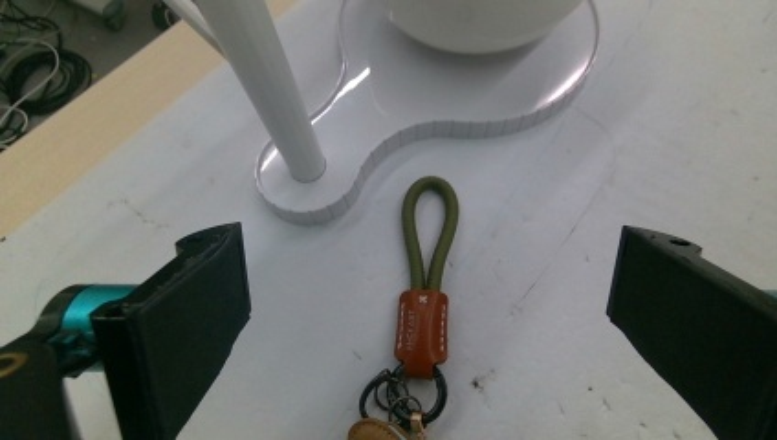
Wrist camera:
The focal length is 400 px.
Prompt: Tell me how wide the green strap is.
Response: I'd put it at 2.6 centimetres.

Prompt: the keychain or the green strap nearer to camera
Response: The keychain, by the look of it.

